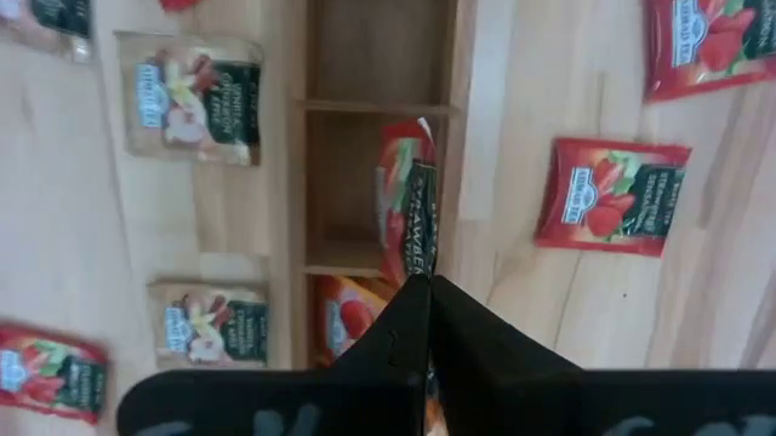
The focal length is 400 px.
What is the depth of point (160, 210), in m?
0.232
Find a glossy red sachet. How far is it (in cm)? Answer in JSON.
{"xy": [52, 365], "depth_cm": 25.8}
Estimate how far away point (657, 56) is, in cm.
20.4
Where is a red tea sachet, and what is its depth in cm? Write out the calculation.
Position in the image: (615, 179)
Edge pixels: (547, 190), (675, 201)
Size in pixels = √((675 - 547)² + (201 - 190)²) = 128 px
Actual size ≈ 7.4 cm
Distance from the camera = focal length · actual size / size in pixels = 400 · 7.4 / 128 = 23.1 cm
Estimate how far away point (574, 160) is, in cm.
21.9
